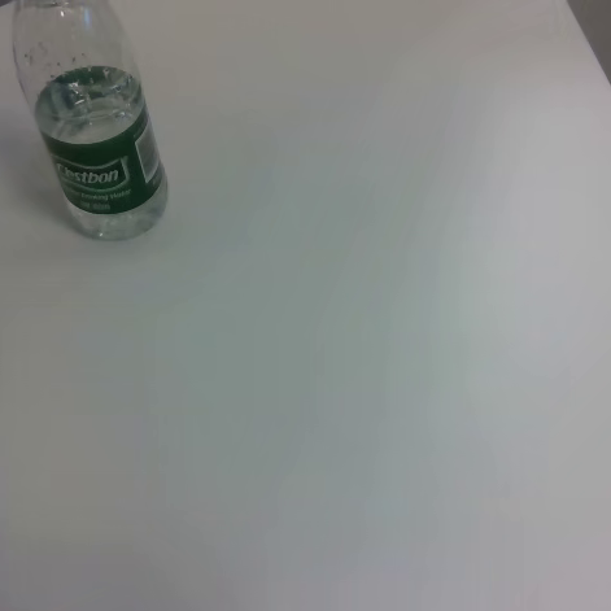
> Determine the displacement, expressed in the gripper frame, that brings the fingertips to the bottle at (79, 77).
(1) left: 108 mm, down: 35 mm and forward: 299 mm
(2) right: 108 mm, up: 35 mm and forward: 299 mm
(3) left: 108 mm, up: 35 mm and forward: 299 mm
(4) right: 108 mm, down: 35 mm and forward: 299 mm
(3) left: 108 mm, up: 35 mm and forward: 299 mm
